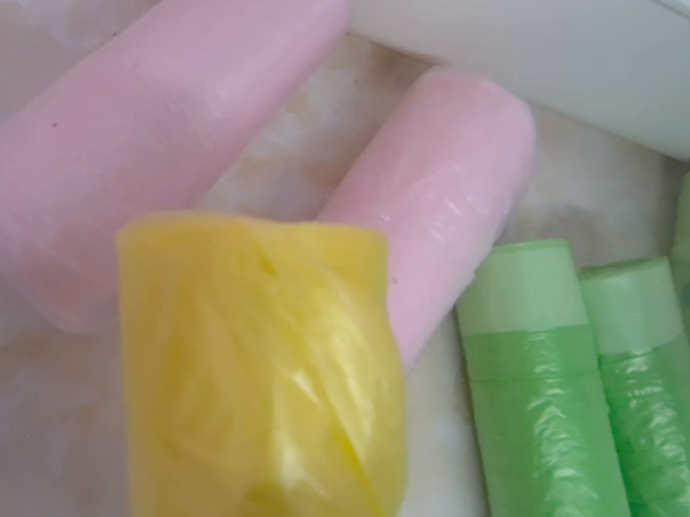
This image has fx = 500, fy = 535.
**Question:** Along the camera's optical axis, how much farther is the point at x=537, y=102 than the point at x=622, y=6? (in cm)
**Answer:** 6.1 cm

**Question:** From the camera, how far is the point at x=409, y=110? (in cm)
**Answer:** 17.7 cm

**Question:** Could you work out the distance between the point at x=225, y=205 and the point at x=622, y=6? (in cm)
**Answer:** 14.2 cm

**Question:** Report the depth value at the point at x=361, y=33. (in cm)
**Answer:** 20.0 cm

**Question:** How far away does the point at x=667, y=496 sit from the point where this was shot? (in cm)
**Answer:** 19.5 cm

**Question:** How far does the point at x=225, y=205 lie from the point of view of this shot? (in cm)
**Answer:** 17.6 cm

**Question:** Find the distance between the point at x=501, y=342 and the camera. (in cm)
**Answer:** 18.3 cm

